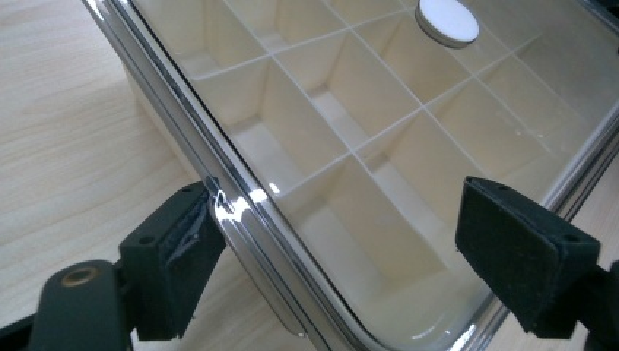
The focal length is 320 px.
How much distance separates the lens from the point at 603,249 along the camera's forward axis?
0.238m

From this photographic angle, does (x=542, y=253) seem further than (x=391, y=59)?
No

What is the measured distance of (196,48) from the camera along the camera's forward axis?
0.199 metres

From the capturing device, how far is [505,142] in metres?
0.203

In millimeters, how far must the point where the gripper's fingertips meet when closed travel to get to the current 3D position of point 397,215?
40

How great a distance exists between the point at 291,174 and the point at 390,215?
6.4cm

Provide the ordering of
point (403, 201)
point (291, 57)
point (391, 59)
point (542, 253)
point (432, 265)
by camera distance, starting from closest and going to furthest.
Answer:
point (542, 253) → point (432, 265) → point (291, 57) → point (403, 201) → point (391, 59)

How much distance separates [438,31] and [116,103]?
0.175 meters

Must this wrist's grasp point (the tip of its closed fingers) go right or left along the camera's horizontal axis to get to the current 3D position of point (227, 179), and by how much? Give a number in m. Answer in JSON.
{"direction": "left", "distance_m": 0.034}

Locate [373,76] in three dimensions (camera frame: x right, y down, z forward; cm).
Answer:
(3.9, -5.8, 18.8)

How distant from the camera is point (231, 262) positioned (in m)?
0.156

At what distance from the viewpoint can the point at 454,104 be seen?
0.214 m

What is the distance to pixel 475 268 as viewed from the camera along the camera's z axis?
0.088 m

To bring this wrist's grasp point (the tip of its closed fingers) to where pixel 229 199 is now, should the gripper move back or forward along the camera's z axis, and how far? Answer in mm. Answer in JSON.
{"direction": "back", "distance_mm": 23}

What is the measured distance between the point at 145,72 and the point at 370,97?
0.438 ft

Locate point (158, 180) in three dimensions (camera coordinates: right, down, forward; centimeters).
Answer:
(-7.7, 0.3, 16.3)

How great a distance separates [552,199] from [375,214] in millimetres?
68

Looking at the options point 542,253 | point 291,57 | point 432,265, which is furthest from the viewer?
point 291,57

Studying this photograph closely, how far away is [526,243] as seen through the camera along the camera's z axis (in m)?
0.068

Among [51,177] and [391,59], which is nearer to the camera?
[51,177]

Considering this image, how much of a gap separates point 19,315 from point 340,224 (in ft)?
0.472

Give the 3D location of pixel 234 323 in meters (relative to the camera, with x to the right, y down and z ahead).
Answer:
(-0.034, 0.068, 0.144)

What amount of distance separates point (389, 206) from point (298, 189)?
0.042m

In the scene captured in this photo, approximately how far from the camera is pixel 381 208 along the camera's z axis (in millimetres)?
145

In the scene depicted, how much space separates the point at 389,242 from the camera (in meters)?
0.153

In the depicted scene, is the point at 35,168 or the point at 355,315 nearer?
the point at 355,315

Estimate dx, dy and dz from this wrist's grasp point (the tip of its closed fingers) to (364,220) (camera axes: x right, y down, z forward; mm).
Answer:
(18, 16, 48)
